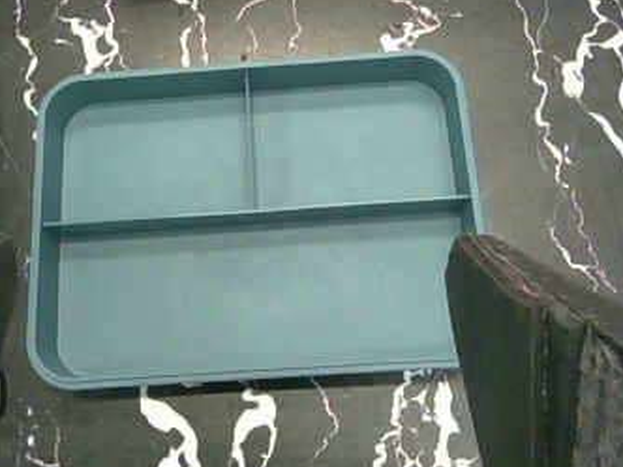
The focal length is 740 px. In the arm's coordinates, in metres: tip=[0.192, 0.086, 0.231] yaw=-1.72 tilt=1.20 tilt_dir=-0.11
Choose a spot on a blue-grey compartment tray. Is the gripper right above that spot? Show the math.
Blue-grey compartment tray: at (250, 222)
Spot straight below the gripper: (291, 342)
Error right in the picture ≈ -0.020 m
Error up in the picture ≈ 0.060 m
Picture right, in the arm's axes = (cos(yaw), sin(yaw)) = (cos(-1.72), sin(-1.72)) = (-0.149, -0.989)
Picture up, in the arm's axes = (-sin(yaw), cos(yaw)) = (0.989, -0.149)
Move = error right * picture right + error up * picture up = -0.020 * (-0.149, -0.989) + 0.060 * (0.989, -0.149) = (0.062, 0.011) m
Goal = tip + move = (0.192, 0.086) + (0.062, 0.011) = (0.254, 0.097) m
Length of the move = sqrt(0.062^2 + 0.011^2) = 0.063 m
Lined up (within 0.02 m)? 0.063 >= 0.02, so no
